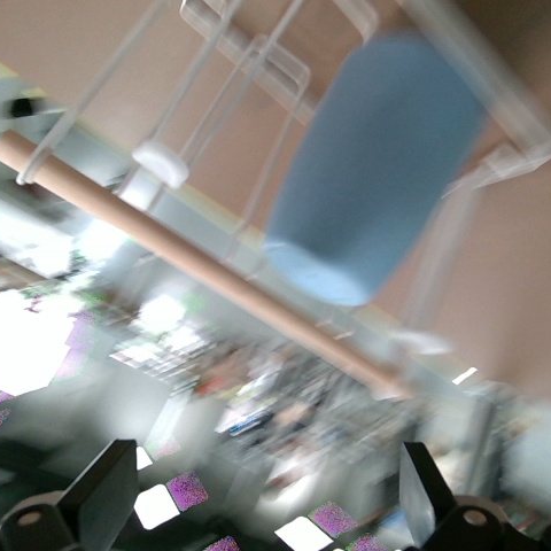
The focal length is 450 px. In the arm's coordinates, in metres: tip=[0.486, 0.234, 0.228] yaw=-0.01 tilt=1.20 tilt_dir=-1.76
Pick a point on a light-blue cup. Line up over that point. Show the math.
Light-blue cup: at (377, 172)
Spot straight below the gripper: (460, 22)
Offset right in the image ≈ -0.008 m
Offset up in the image ≈ -0.003 m
Image right, in the arm's axes = (cos(yaw), sin(yaw)) = (cos(-0.01), sin(-0.01)) = (1.000, -0.010)
Image up, in the arm's axes = (-sin(yaw), cos(yaw)) = (0.010, 1.000)
Move = offset right × image right + offset up × image up = -0.008 × (1.000, -0.010) + (-0.003) × (0.010, 1.000) = (-0.008, -0.003) m
Target = tip + move = (0.486, 0.234) + (-0.008, -0.003) = (0.478, 0.231) m
Distance to move = √((-0.008)² + (-0.003)²) = 0.009 m
Already lined up (within 0.02 m)? 0.009 < 0.02, so yes
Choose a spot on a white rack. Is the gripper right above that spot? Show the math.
White rack: at (240, 69)
Spot straight below the gripper: (460, 22)
Offset right in the image ≈ -0.139 m
Offset up in the image ≈ -0.087 m
Image right, in the arm's axes = (cos(yaw), sin(yaw)) = (cos(-0.01), sin(-0.01)) = (1.000, -0.010)
Image up, in the arm's axes = (-sin(yaw), cos(yaw)) = (0.010, 1.000)
Move = offset right × image right + offset up × image up = -0.139 × (1.000, -0.010) + (-0.087) × (0.010, 1.000) = (-0.140, -0.086) m
Target = tip + move = (0.486, 0.234) + (-0.140, -0.086) = (0.346, 0.148) m
Distance to move = √((-0.140)² + (-0.086)²) = 0.164 m
Lined up (within 0.02 m)? 0.164 ≥ 0.02, so no
